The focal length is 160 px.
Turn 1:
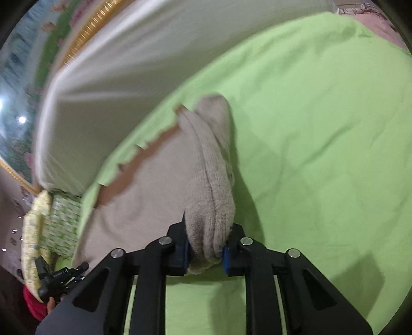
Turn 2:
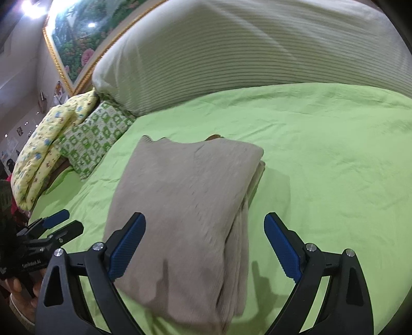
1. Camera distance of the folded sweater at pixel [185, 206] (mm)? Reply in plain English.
The folded sweater at pixel [185, 206] sits 174 mm from the camera.
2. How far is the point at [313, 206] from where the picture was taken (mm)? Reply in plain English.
The point at [313, 206] lies at roughly 166 mm from the camera.
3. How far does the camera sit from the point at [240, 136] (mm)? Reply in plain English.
The depth at the point at [240, 136] is 308 mm.
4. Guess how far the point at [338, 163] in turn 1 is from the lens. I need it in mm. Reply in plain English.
The point at [338, 163] in turn 1 appears at a camera distance of 121 mm.
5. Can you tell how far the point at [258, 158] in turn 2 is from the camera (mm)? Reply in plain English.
From the lens, the point at [258, 158] in turn 2 is about 204 mm away.
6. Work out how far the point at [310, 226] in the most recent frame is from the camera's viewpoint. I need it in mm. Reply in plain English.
The z-distance from the camera to the point at [310, 226] in the most recent frame is 153 mm.
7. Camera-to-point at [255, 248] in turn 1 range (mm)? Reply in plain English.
Relative to the camera, the point at [255, 248] in turn 1 sits at a depth of 74 mm.
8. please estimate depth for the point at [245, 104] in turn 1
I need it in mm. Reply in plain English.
The estimated depth of the point at [245, 104] in turn 1 from the camera is 218 mm.
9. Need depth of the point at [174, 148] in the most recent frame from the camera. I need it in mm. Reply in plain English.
Along the camera's viewing axis, the point at [174, 148] in the most recent frame is 263 mm out.
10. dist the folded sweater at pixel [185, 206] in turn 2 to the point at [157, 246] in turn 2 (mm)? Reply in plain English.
Taking depth into account, the folded sweater at pixel [185, 206] in turn 2 and the point at [157, 246] in turn 2 are 59 mm apart.
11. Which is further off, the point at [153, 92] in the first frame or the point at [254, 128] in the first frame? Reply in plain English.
Of the point at [153, 92] in the first frame and the point at [254, 128] in the first frame, the camera is farther from the point at [153, 92] in the first frame.
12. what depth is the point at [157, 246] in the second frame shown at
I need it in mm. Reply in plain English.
The distance between the lens and the point at [157, 246] in the second frame shown is 160 mm.
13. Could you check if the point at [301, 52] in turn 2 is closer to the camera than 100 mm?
No
